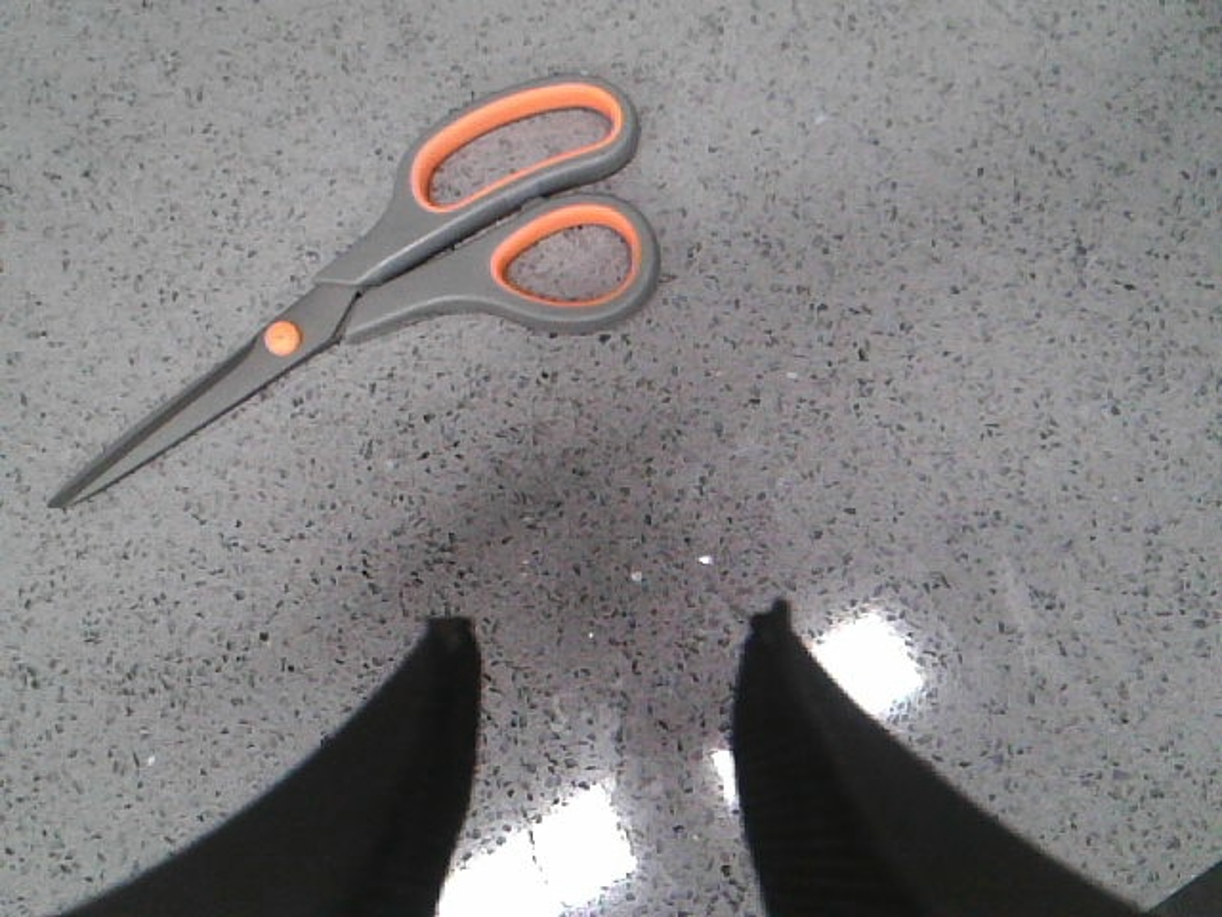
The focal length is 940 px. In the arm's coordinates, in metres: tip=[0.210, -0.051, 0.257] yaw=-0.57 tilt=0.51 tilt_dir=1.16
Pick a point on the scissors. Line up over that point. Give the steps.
Scissors: pixel (405, 272)
Spot straight below the gripper: (641, 617)
Error right in the picture ≈ -0.072 m
Error up in the picture ≈ 0.098 m
Picture right, in the arm's axes = (cos(yaw), sin(yaw)) = (cos(-0.57), sin(-0.57)) = (0.842, -0.540)
Picture up, in the arm's axes = (-sin(yaw), cos(yaw)) = (0.540, 0.842)
Move = error right × picture right + error up × picture up = -0.072 × (0.842, -0.540) + 0.098 × (0.540, 0.842) = (-0.008, 0.121) m
Goal = tip + move = (0.210, -0.051) + (-0.008, 0.121) = (0.202, 0.070) m
Distance to move = √((-0.008)² + 0.121²) = 0.121 m
Lined up before the move (within 0.02 m)? 0.121 ≥ 0.02, so no
